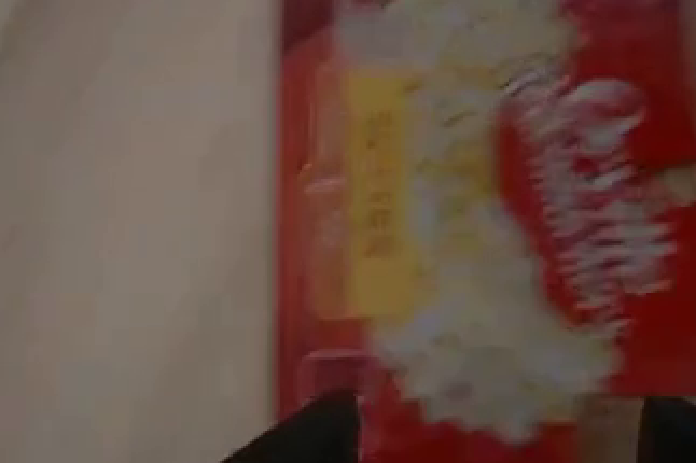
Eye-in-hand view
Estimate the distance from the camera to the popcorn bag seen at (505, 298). ~14.7 centimetres.
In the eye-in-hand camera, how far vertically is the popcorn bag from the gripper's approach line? 0.7 centimetres up.
